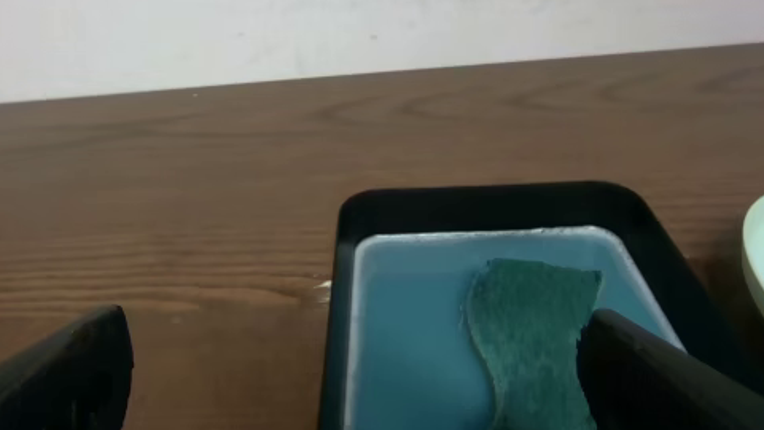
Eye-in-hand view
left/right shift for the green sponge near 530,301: 94 millimeters right.
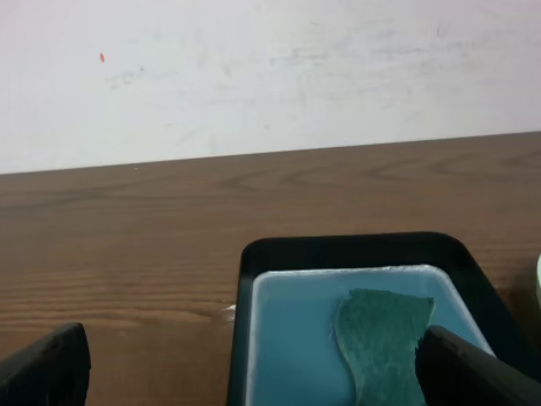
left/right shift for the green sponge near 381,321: 93 millimeters right.
